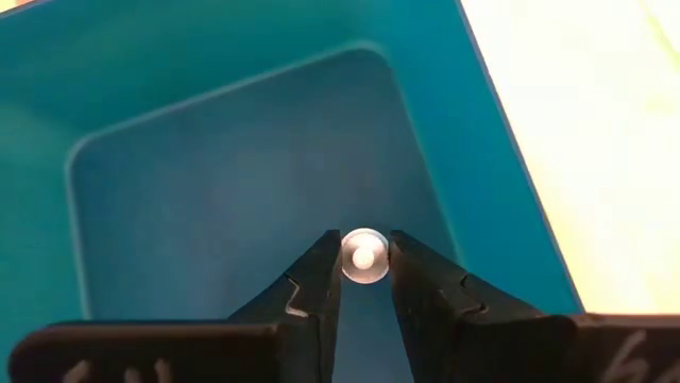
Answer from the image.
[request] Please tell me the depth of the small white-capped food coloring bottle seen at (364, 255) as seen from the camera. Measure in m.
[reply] 0.105 meters
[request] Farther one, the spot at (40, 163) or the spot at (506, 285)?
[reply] the spot at (40, 163)
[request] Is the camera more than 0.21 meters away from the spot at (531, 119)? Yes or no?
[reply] no
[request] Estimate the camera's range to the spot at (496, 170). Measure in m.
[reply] 0.096 meters
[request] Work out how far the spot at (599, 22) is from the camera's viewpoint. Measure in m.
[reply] 0.146 meters
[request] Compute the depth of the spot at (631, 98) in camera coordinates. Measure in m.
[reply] 0.140 meters
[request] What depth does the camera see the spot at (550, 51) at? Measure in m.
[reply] 0.147 meters
